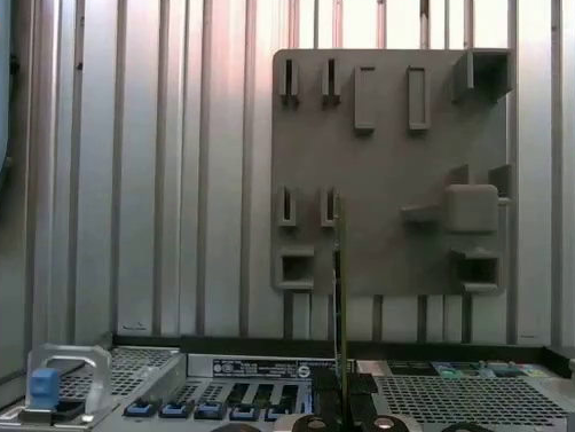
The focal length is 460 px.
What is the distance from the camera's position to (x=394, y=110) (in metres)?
0.395

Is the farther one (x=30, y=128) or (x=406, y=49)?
(x=30, y=128)

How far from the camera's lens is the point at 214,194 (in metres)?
0.412

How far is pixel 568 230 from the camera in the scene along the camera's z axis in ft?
1.273

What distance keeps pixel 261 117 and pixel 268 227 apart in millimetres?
99

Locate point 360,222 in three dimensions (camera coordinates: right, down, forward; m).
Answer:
(0.064, 0.006, 0.395)

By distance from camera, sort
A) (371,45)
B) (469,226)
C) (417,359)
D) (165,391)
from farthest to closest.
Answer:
(371,45) → (417,359) → (165,391) → (469,226)

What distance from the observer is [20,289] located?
42.3 centimetres

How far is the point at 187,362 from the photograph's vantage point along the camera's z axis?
15.41 inches

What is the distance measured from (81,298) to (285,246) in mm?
192

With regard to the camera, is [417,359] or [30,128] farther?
[30,128]

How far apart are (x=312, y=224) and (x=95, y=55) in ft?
0.831

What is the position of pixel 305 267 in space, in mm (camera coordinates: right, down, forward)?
(15, 43, 381)

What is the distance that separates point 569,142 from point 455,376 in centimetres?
23.2

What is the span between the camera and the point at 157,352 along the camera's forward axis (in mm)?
395

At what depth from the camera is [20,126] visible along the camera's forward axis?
428 mm

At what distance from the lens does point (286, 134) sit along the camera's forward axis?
1.322 feet

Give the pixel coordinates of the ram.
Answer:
(339, 281)

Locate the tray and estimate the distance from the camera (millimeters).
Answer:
(395, 166), 394 millimeters
